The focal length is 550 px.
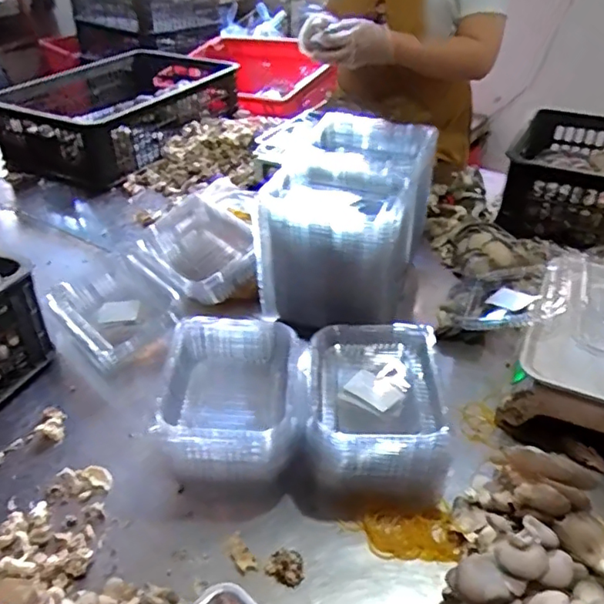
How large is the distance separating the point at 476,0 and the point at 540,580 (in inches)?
45.38

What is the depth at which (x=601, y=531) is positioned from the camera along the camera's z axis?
0.564 m

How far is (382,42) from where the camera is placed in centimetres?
117.3

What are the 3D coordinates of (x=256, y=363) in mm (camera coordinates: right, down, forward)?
(-60, 81, 733)

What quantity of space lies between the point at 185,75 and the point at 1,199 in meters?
0.602

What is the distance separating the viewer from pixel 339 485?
0.611 meters

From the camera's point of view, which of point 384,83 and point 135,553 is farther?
point 384,83

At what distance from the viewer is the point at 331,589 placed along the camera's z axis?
1.810 ft

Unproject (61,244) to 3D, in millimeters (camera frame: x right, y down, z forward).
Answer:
(-491, -117, 1128)

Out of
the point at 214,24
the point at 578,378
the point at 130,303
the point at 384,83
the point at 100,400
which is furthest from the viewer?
the point at 214,24

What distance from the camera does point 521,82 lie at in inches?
79.30

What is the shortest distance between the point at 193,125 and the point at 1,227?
0.528 meters

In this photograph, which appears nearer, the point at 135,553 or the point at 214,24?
the point at 135,553

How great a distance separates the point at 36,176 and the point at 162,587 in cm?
116.1

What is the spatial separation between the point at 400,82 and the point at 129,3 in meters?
1.331

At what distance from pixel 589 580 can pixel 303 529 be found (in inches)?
11.28

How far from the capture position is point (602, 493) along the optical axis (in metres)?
0.642

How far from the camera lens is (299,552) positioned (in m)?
0.574

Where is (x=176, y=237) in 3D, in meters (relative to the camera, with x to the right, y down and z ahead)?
(-0.226, -0.116, 0.999)

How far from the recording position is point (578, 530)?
1.810 feet

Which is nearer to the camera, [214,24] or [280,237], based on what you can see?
[280,237]

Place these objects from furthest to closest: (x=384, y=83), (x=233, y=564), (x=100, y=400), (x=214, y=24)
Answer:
(x=214, y=24) > (x=384, y=83) > (x=100, y=400) > (x=233, y=564)

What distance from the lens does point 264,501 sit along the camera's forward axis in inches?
24.68
